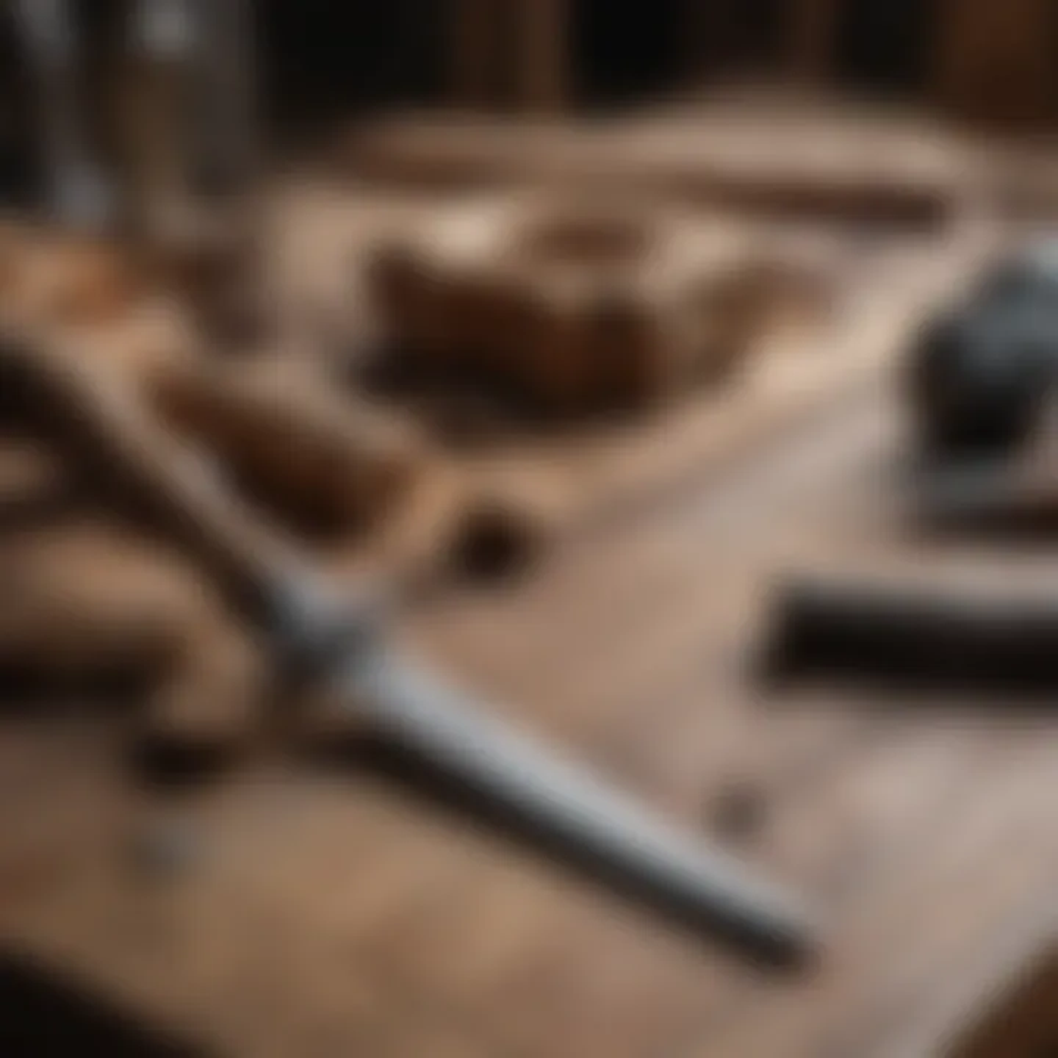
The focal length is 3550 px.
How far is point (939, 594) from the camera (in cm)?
105.8
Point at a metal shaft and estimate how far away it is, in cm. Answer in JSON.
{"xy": [573, 807], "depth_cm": 96.9}
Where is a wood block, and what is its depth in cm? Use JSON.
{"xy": [572, 299], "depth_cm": 125.3}
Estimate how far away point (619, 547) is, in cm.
113.4
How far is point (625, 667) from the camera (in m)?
1.06
